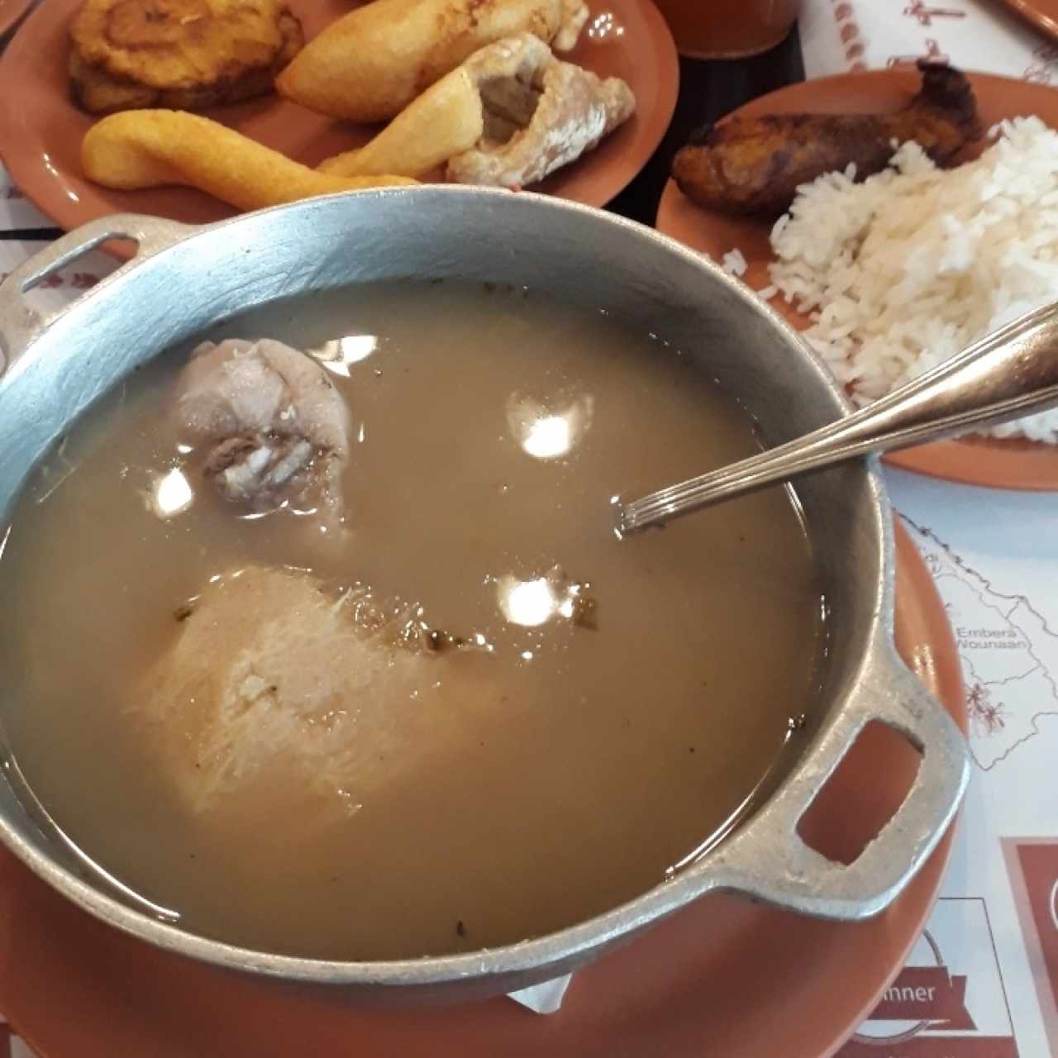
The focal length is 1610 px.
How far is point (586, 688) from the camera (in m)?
0.388
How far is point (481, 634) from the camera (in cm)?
39.3
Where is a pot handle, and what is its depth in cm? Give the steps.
Location: (895, 845)
Edges: (770, 902), (944, 709)
Span in the image = sqrt((944 - 770)^2 + (902 - 709)^2) = 260 px
Physical span ≈ 5.3 cm
Depth = focal length * physical span / span in the image = 1610 * 5.3 / 260 = 32.8 cm
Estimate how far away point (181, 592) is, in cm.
39.9
